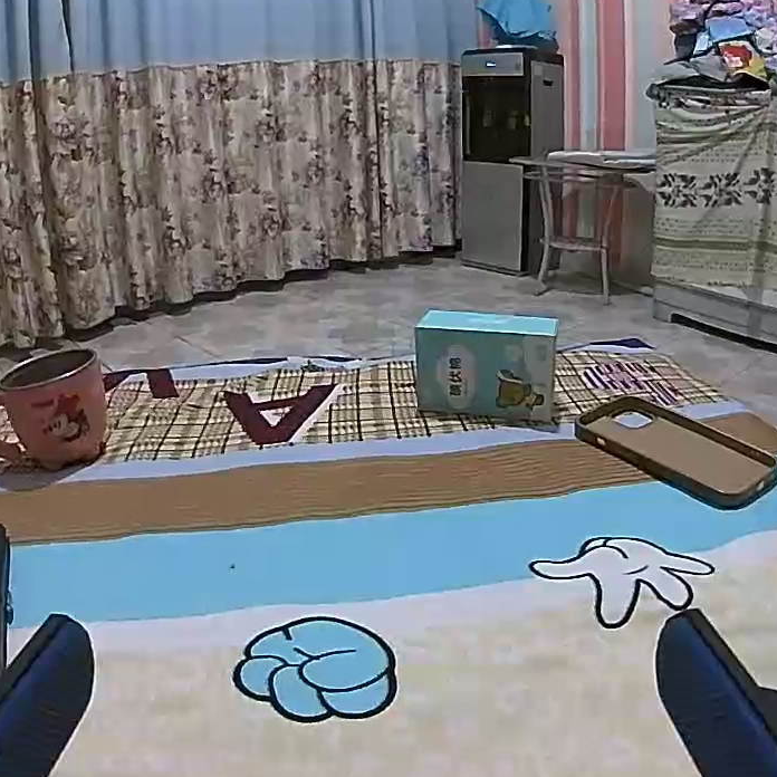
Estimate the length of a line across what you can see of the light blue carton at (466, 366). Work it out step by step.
Real span ≈ 10.9 cm
Edges: (413, 363), (555, 373)
Span in pixels = √((555 - 413)² + (373 - 363)²) = 142 px
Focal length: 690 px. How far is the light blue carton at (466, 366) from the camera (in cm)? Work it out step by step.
Distance from the camera = focal length × real span / span in pixels = 690 × 10.9 / 142 = 53.0 cm
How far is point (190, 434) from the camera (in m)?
0.516
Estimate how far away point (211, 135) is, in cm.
244.3
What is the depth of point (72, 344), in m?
2.308
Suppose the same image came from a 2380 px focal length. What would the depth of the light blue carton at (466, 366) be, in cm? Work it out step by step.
Distance from the camera = focal length × real span / span in pixels = 2380 × 10.9 / 142 = 182.7 cm
